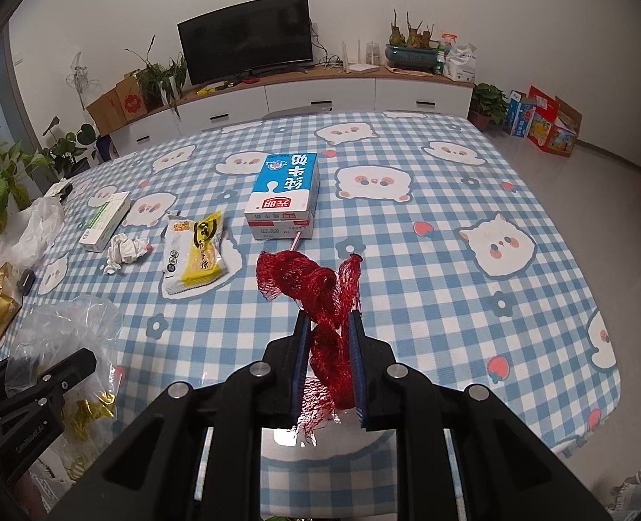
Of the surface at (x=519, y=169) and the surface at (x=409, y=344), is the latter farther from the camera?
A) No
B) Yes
A
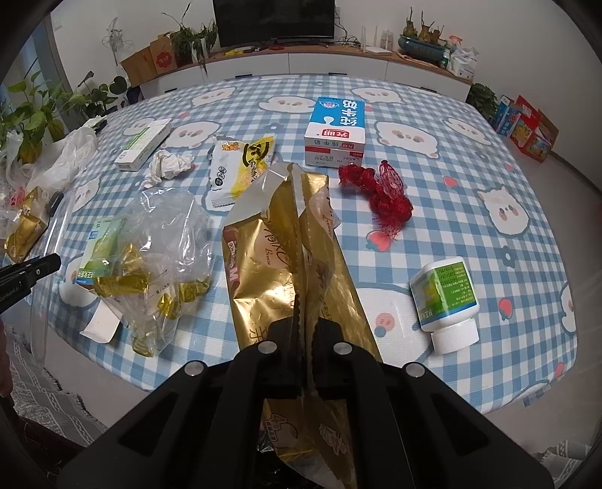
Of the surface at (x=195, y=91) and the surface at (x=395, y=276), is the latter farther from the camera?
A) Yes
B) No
B
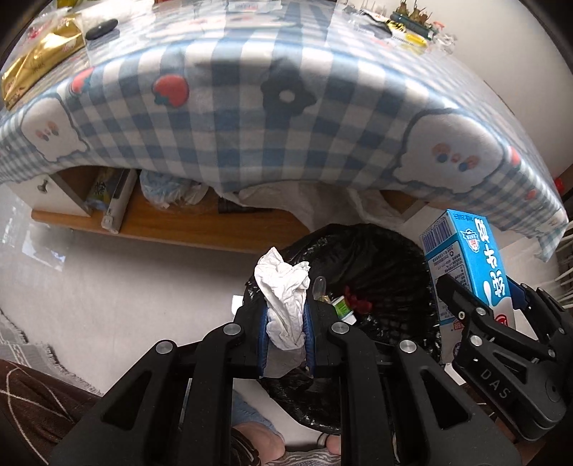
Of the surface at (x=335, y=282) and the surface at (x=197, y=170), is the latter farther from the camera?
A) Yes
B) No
B
